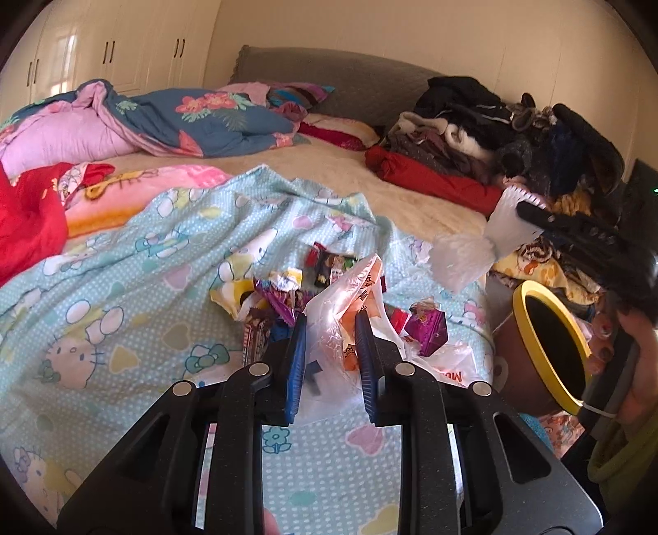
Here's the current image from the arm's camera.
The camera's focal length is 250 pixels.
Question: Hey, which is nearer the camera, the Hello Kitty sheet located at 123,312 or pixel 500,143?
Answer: I'd say the Hello Kitty sheet located at 123,312.

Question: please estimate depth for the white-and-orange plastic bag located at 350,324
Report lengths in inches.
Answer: Roughly 4.7 in.

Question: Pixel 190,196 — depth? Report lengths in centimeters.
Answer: It's 35.7 cm away.

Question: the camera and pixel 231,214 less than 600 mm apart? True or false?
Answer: true

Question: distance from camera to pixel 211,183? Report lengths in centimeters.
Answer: About 46.8 cm.

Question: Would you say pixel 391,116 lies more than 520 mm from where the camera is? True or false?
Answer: true

